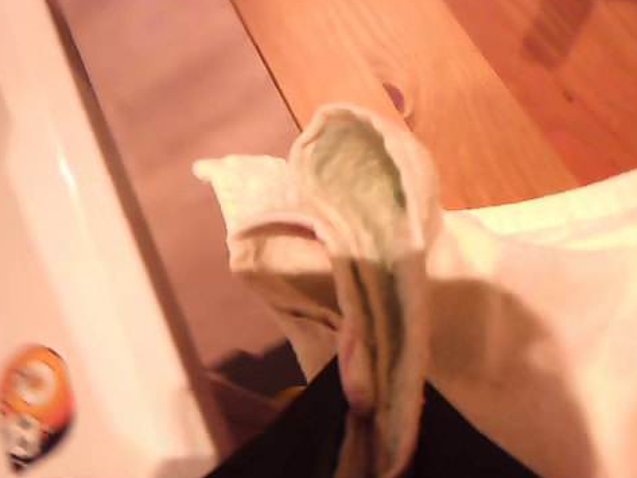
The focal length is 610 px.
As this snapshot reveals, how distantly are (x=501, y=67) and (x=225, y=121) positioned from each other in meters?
0.133

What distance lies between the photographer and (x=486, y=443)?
0.090 m

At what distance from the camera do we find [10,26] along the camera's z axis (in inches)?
13.89

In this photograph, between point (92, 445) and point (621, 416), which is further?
point (92, 445)

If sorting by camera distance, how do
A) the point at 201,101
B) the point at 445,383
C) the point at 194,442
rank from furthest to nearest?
the point at 201,101, the point at 194,442, the point at 445,383

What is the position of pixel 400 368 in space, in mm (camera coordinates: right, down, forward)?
(15, 24, 112)

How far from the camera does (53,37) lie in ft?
1.118

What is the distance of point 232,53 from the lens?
0.316m

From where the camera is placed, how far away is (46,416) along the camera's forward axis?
0.857 feet

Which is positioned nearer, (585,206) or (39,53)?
(585,206)

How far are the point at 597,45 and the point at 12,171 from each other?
0.917 ft

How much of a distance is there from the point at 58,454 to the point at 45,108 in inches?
6.74

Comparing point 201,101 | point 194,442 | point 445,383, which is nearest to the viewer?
point 445,383

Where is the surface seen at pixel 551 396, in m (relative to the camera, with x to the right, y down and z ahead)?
(0.075, 0.051, 0.195)

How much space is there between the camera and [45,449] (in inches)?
10.09

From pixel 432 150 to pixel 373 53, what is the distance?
0.060 m

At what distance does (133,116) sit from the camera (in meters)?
0.324

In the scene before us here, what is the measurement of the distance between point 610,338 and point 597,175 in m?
0.070

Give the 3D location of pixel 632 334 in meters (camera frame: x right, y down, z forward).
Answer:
(0.106, 0.033, 0.203)

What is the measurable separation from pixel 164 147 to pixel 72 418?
0.133 meters

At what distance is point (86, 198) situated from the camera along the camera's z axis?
29.5 centimetres

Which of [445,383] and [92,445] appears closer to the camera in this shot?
[445,383]

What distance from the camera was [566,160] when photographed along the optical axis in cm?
24.3
